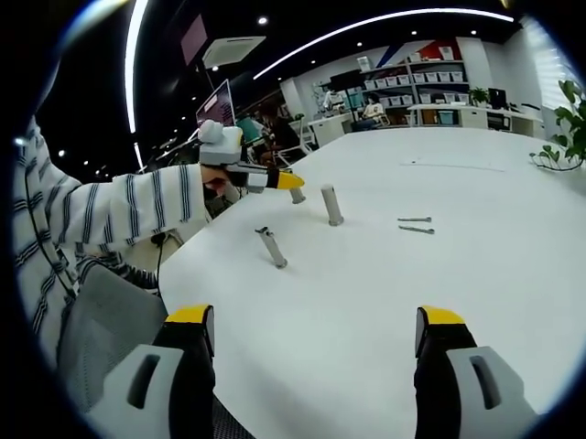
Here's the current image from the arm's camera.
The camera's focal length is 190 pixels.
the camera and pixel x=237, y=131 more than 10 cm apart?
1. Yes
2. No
1
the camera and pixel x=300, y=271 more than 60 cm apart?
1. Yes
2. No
2
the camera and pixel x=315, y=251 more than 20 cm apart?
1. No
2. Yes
2
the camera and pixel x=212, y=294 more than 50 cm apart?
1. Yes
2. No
2
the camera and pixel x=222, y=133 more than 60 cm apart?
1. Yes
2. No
2
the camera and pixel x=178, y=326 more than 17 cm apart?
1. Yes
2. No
2
